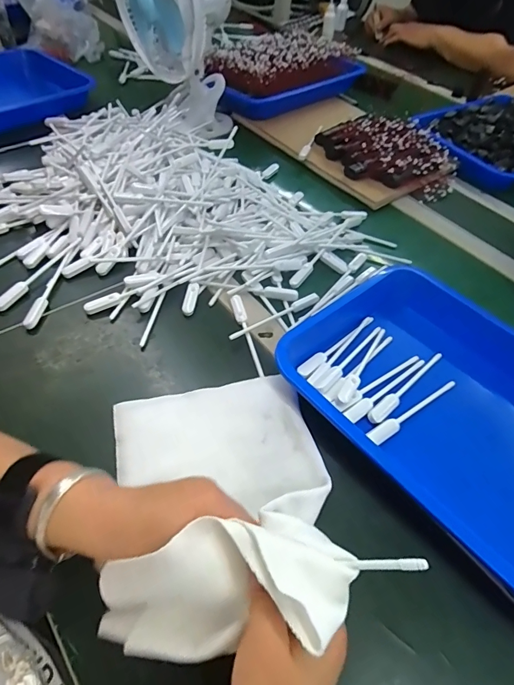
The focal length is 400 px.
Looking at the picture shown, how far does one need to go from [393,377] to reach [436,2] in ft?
4.64

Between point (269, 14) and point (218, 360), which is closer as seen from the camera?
point (218, 360)

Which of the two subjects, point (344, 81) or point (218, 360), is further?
point (344, 81)

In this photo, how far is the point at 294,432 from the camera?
0.41 m

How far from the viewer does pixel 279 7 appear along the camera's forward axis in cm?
134.3

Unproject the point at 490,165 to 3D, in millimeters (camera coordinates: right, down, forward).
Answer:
(445, -336, 756)

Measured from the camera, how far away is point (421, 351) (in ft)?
1.61

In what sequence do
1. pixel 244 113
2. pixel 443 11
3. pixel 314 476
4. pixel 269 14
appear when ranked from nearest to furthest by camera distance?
pixel 314 476
pixel 244 113
pixel 443 11
pixel 269 14

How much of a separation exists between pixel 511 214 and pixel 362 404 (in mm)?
537

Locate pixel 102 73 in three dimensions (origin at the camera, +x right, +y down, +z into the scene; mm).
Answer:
(-418, -728, 1072)

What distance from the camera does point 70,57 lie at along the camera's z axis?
995 millimetres

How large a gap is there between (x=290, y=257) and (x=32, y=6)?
104.3 centimetres

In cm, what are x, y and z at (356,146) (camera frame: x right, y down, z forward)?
(18.6, -36.7, 74.4)

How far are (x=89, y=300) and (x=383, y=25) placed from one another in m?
1.44

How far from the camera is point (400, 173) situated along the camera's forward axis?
0.70 m

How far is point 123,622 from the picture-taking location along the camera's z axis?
265 mm

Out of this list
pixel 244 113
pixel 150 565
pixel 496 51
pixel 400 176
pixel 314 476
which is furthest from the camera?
pixel 496 51

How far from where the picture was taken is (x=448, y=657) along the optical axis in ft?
1.01

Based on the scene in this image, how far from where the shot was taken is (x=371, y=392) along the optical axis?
437 mm

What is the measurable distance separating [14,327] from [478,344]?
0.56 metres

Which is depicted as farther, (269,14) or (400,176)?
(269,14)

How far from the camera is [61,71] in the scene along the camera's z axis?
94.1cm

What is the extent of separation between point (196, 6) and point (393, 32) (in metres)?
0.97
